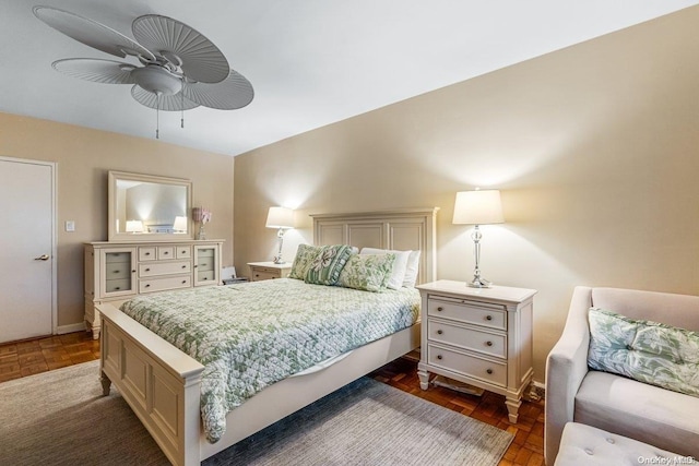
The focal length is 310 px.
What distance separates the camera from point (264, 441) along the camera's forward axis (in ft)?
5.82

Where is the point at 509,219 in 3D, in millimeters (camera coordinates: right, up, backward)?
(1268, 104, -2469)

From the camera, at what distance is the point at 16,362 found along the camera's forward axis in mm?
2836

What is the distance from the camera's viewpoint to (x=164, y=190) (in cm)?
438

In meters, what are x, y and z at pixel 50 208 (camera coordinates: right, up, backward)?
(-3.42, 0.27, -3.56)

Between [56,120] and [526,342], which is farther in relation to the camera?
[56,120]

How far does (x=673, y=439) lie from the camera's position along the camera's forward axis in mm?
1213

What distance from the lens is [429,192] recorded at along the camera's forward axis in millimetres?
2922

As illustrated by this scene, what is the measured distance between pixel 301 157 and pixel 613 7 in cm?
315

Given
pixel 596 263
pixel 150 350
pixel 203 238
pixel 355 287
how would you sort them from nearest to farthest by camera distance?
pixel 150 350, pixel 596 263, pixel 355 287, pixel 203 238

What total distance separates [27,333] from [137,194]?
1.91m

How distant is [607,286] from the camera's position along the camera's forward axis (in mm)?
2064

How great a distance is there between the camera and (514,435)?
1.83 m

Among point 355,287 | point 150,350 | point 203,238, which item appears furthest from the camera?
point 203,238

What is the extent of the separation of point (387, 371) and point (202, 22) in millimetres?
2885

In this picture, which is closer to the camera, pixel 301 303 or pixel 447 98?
pixel 301 303

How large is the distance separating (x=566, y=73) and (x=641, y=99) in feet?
1.59

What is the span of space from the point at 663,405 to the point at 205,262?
456cm

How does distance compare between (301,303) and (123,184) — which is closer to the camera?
(301,303)

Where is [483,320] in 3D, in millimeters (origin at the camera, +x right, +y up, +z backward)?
(910, -594, -2119)

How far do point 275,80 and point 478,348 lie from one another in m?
2.62

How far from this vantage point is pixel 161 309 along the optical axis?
1.96 m

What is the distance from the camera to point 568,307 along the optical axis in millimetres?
2215
